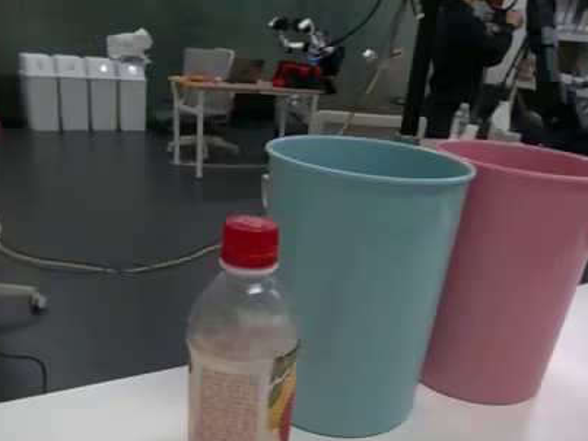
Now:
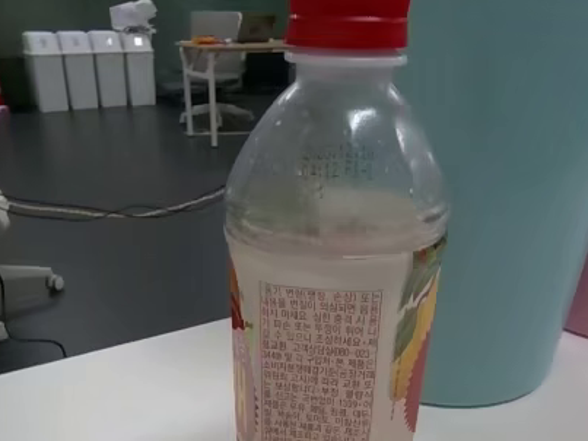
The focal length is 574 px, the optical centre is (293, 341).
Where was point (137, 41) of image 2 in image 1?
[131, 70]
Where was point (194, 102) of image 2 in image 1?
[183, 133]
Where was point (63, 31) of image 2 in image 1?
[59, 55]
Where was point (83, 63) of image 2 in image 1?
[77, 87]
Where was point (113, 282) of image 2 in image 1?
[93, 304]
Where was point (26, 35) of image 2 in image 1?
[24, 56]
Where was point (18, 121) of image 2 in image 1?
[8, 137]
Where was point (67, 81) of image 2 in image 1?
[60, 102]
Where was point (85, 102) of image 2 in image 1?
[76, 124]
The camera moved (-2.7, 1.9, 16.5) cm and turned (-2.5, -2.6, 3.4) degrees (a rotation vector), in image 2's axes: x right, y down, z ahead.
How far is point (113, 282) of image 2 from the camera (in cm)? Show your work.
In image 1: (93, 304)
Lens distortion: small
Without the rotation = (93, 304) rotated by (2.5, 2.6, -3.4) degrees = (119, 291)
Disparity in y = 291 - 282 = 9 px, too small to triangulate
Depth by eye: about 236.4 cm
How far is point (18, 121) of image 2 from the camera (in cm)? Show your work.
In image 1: (8, 137)
Lens distortion: small
Without the rotation = (8, 137) rotated by (2.5, 2.6, -3.4) degrees = (23, 130)
Disparity in y = 130 - 121 = 9 px, too small to triangulate
Depth by eye: about 535.5 cm
